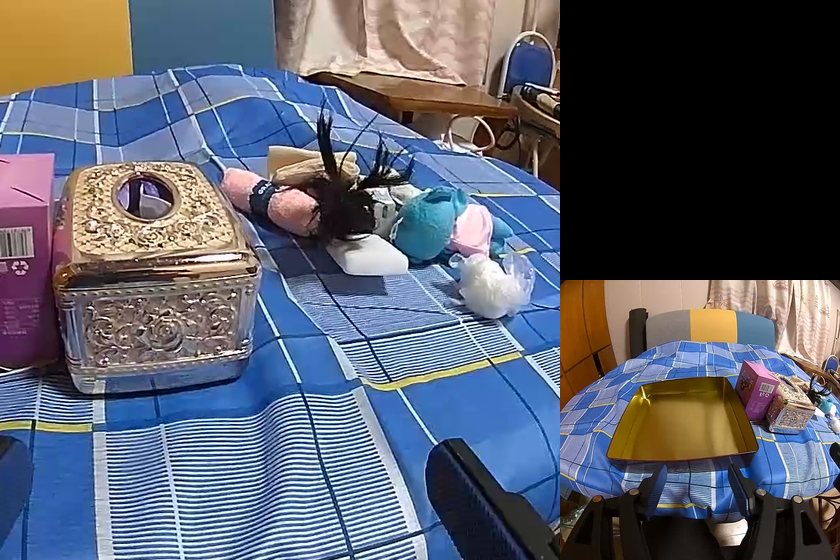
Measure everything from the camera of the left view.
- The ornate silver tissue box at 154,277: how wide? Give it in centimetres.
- 11.8 centimetres
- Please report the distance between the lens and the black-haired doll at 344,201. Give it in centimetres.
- The black-haired doll at 344,201 sits about 42.4 centimetres away.
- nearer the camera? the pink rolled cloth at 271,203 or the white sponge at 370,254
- The closer one is the white sponge.
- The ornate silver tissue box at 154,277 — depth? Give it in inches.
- Roughly 10.1 inches.
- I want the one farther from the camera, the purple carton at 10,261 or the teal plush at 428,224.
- Probably the teal plush.
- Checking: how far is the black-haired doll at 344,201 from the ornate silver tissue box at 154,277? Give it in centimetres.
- About 23.7 centimetres.
